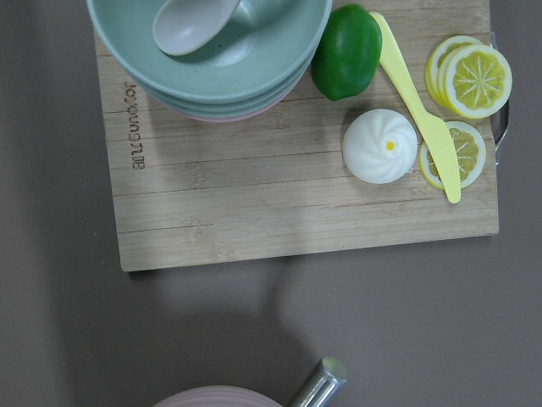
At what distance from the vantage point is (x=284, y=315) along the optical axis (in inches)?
13.95

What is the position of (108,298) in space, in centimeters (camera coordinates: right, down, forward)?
(-14.2, 8.4, 34.2)

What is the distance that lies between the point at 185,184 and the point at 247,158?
2.17 inches

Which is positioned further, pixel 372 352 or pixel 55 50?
pixel 372 352

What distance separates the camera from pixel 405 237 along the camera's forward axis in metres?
0.342

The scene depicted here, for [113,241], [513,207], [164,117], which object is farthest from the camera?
[513,207]

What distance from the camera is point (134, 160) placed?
31.9 centimetres

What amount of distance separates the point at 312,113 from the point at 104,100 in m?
0.168

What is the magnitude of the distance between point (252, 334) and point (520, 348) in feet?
0.846

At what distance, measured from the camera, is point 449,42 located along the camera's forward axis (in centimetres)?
32.4

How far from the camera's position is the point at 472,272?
0.364 meters

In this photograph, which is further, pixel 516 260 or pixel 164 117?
pixel 516 260

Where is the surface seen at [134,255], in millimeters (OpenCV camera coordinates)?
(-115, 44, 326)

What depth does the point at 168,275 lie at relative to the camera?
1.128 ft

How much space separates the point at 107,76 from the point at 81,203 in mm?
108

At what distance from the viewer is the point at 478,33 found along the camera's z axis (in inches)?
13.08

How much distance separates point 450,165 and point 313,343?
0.199 meters

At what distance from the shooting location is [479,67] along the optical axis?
0.319 metres

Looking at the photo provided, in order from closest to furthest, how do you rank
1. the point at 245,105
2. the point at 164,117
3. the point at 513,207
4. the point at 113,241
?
1. the point at 245,105
2. the point at 164,117
3. the point at 113,241
4. the point at 513,207

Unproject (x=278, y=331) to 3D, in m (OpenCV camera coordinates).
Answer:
(0.006, 0.118, 0.355)

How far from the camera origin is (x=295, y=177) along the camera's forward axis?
0.330 m

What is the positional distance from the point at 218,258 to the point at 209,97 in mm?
161
